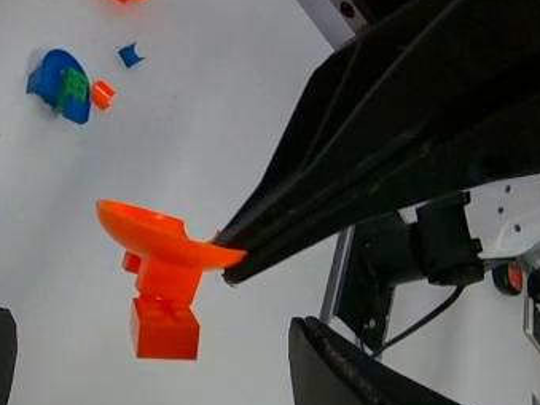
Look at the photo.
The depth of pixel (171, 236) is 16.2 cm.
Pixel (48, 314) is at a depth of 38.9 cm.
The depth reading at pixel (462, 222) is 61.5 cm.
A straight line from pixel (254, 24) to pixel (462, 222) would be 29.6 cm long.
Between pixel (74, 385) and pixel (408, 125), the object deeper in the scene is pixel (74, 385).
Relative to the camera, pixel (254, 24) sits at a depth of 68.7 cm.
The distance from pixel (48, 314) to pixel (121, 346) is 6.3 cm.
